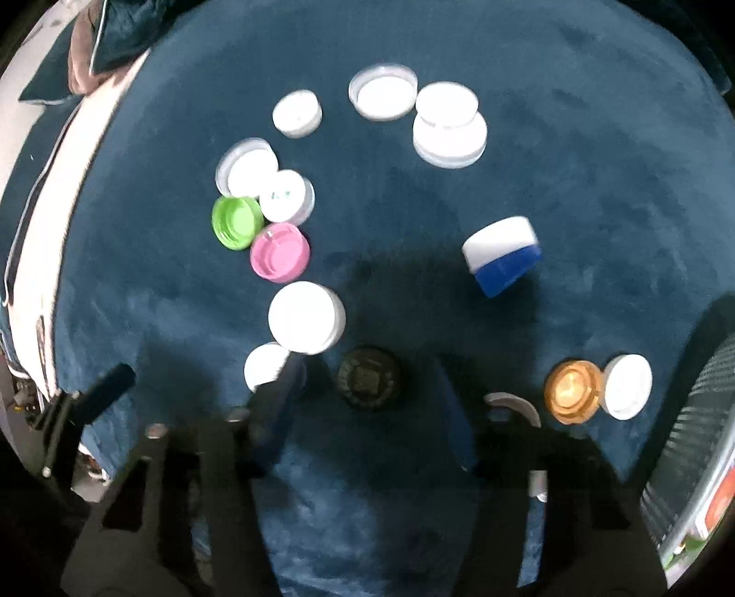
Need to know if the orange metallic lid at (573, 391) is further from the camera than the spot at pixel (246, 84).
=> No.
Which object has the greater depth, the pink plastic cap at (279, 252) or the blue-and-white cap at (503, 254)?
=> The pink plastic cap.
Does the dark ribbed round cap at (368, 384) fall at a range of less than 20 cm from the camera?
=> Yes.
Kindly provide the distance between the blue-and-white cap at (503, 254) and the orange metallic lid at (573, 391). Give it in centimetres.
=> 6.9 cm.
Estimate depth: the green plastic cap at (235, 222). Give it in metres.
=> 0.139 m.
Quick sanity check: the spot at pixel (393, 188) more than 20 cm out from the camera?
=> No.
